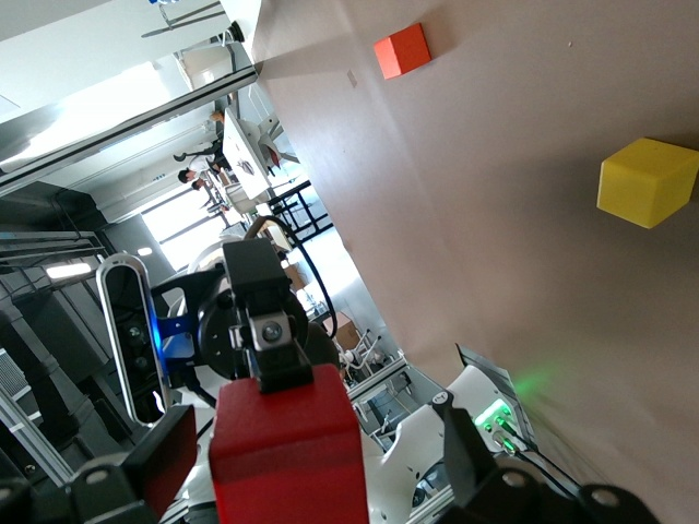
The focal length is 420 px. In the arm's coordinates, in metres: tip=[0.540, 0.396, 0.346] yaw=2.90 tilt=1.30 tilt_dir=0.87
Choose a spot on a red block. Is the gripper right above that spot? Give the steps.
Red block: at (285, 452)
Spot straight below the gripper: (324, 417)
Gap right in the image ≈ 0.003 m
Gap up in the image ≈ 0.007 m (as if seen from straight overhead; perspective puts the point's pixel below the landing spot)
Image right, in the arm's axes = (cos(yaw), sin(yaw)) = (cos(2.90), sin(2.90)) = (-0.971, 0.239)
Image up, in the arm's axes = (-sin(yaw), cos(yaw)) = (-0.239, -0.971)
Move = gap right × image right + gap up × image up = 0.003 × (-0.971, 0.239) + 0.007 × (-0.239, -0.971) = (-0.005, -0.006) m
Goal = tip + move = (0.540, 0.396) + (-0.005, -0.006) = (0.535, 0.390) m
Length of the move = √((-0.005)² + (-0.006)²) = 0.008 m
Lined up (within 0.02 m)? 0.008 < 0.02, so yes
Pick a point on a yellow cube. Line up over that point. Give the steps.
Yellow cube: at (647, 179)
Spot straight below the gripper: (324, 417)
Gap right in the image ≈ -0.020 m (as if seen from straight overhead; perspective puts the point's pixel right of the landing spot)
Gap up in the image ≈ -0.090 m (as if seen from straight overhead; perspective puts the point's pixel above the landing spot)
Image right, in the arm's axes = (cos(yaw), sin(yaw)) = (cos(2.90), sin(2.90)) = (-0.971, 0.239)
Image up, in the arm's axes = (-sin(yaw), cos(yaw)) = (-0.239, -0.971)
Move = gap right × image right + gap up × image up = -0.020 × (-0.971, 0.239) + (-0.090) × (-0.239, -0.971) = (0.041, 0.083) m
Goal = tip + move = (0.540, 0.396) + (0.041, 0.083) = (0.581, 0.479) m
Length of the move = √(0.041² + 0.083²) = 0.093 m
Already lined up (within 0.02 m)? 0.093 ≥ 0.02, so no
